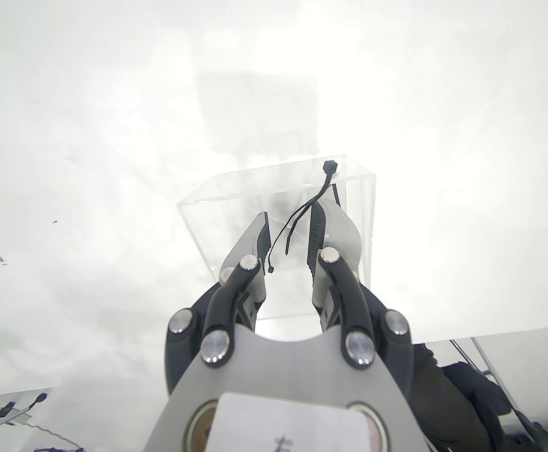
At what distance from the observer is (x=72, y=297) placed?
193 mm

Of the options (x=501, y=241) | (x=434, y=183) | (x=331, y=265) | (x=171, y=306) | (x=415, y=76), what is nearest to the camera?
(x=331, y=265)

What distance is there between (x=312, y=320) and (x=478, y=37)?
24.4cm

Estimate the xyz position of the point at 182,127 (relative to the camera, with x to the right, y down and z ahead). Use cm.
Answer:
(-6.6, -5.1, 11.6)

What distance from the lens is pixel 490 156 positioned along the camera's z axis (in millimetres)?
123

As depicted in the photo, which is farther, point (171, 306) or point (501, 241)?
point (171, 306)

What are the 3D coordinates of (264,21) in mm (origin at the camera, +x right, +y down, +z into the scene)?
(-12, -92, 92)

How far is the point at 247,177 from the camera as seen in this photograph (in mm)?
128

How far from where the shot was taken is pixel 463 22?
0.301 ft

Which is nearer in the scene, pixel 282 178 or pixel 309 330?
pixel 282 178

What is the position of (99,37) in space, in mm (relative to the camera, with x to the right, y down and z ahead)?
(-96, -88, 95)

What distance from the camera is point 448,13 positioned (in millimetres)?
90

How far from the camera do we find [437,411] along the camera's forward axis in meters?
0.59

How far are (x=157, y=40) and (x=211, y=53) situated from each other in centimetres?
2.7

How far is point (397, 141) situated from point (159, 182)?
0.526ft

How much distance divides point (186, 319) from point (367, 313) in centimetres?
6.4

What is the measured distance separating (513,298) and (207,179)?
0.975 ft

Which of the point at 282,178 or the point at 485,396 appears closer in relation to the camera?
the point at 282,178

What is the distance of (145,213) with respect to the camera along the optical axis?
14.5 centimetres

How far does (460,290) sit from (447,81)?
182mm

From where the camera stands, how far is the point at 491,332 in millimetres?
210

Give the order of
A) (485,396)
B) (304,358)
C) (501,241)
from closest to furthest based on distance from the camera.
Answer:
1. (304,358)
2. (501,241)
3. (485,396)

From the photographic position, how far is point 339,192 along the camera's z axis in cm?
13.5
